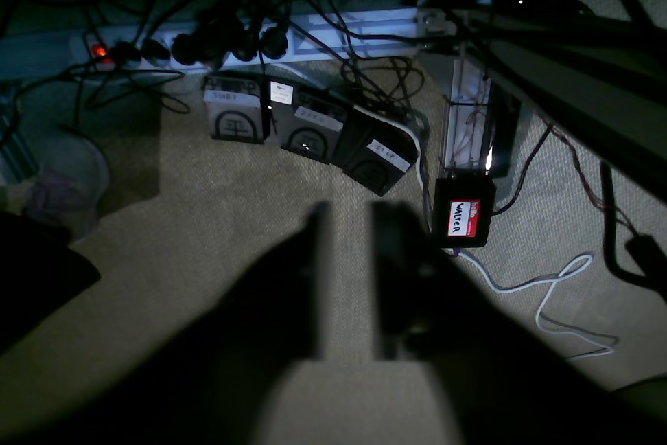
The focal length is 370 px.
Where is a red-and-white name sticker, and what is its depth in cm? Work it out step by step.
Pixel: (462, 218)
Opposite edges: (461, 236), (465, 200)
Span in pixels = sqrt((465 - 461)^2 + (236 - 200)^2) = 36 px
True span: about 6.2 cm
Depth = focal length * true span / span in pixels = 370 * 6.2 / 36 = 63.7 cm
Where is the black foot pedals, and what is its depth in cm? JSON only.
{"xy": [307, 125], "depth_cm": 55.3}
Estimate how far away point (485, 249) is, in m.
0.76
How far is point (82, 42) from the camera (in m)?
0.44
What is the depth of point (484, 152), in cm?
55.4
